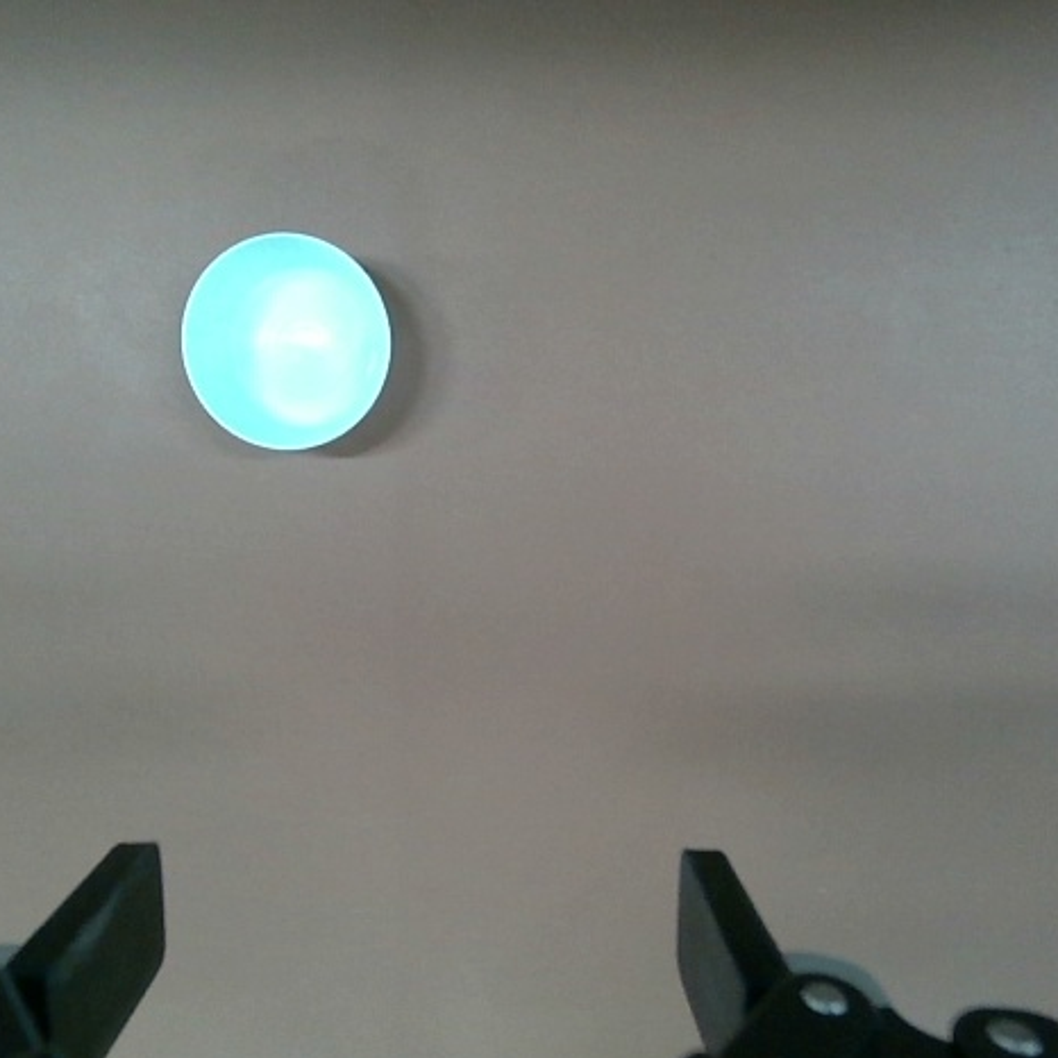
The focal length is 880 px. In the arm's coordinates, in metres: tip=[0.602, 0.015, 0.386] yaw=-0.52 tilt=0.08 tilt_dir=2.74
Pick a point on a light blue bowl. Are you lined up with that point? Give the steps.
Light blue bowl: pixel (287, 328)
Where the gripper would land: (515, 566)
Offset right in the picture: about -0.136 m
Offset up in the picture: about 0.147 m
Picture right, in the arm's axes = (cos(yaw), sin(yaw)) = (cos(-0.52), sin(-0.52)) = (0.868, -0.497)
Picture up, in the arm's axes = (-sin(yaw), cos(yaw)) = (0.497, 0.868)
Move = offset right * picture right + offset up * picture up = -0.136 * (0.868, -0.497) + 0.147 * (0.497, 0.868) = (-0.045, 0.195) m
Target = tip + move = (0.602, 0.015) + (-0.045, 0.195) = (0.557, 0.210) m
Distance to move = sqrt((-0.045)^2 + 0.195^2) = 0.200 m
Lined up (within 0.02 m)? 0.200 >= 0.02, so no
